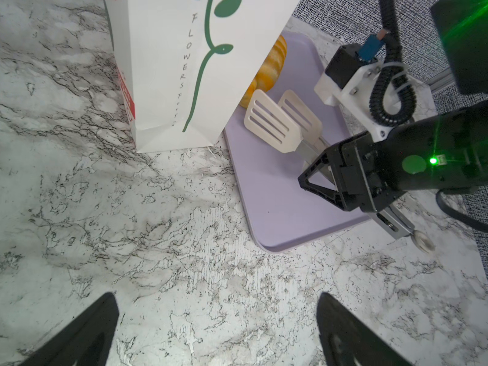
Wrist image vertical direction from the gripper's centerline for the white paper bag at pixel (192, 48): Up
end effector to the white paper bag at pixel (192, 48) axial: 11.8 cm
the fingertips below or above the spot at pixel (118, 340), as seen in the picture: Above
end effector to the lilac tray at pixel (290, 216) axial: 20.3 cm
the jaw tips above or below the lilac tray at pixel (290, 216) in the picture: Below
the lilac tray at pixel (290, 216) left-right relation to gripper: Right
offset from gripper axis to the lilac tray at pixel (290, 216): 12.0 cm to the right; 9.3 cm down
